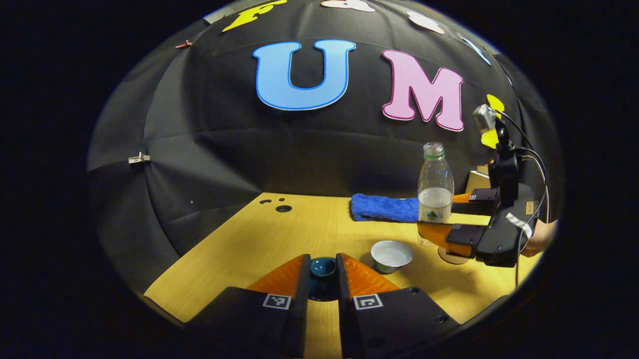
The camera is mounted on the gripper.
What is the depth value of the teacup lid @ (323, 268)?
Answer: Depth: 0.116 m.
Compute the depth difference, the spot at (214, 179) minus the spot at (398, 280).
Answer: Roughly 0.346 m farther from the camera.
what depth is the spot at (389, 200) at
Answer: The spot at (389, 200) sits about 0.568 m away.
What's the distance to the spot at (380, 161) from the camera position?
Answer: Roughly 0.526 m from the viewpoint.
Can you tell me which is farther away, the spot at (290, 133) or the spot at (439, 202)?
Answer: The spot at (290, 133) is farther.
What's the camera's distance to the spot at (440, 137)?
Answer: I'd estimate 0.449 m.
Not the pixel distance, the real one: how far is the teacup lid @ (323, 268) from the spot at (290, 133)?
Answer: Close to 0.465 m.
